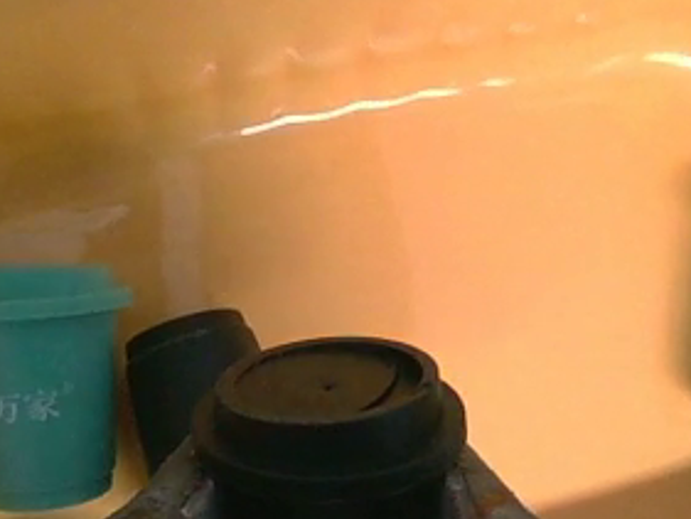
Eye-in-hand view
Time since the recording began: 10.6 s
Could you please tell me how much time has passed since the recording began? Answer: 10.6 s have passed since the recording began.
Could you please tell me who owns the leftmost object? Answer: can't tell from the photo
Of the point at (601, 40) and the point near (330, 500), which has the smaller depth? Answer: The point near (330, 500).
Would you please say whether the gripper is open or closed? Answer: not fully closed; jaws apart
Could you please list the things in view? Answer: teal cup, two dark cup-like objects, shiny orange-yellow surface, gripper jaws
